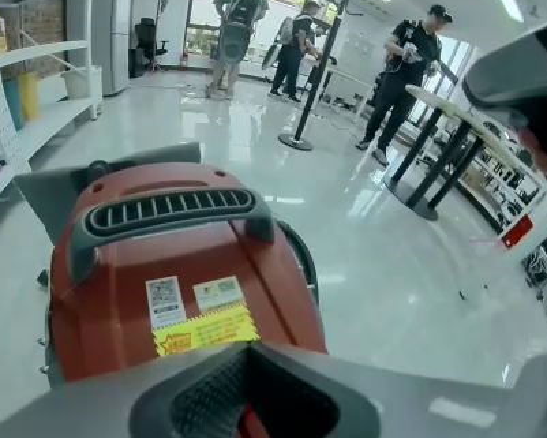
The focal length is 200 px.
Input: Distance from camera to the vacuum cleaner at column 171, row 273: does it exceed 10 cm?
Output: Yep
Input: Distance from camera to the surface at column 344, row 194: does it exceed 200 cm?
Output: Nope
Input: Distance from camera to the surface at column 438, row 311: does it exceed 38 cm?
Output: Yep
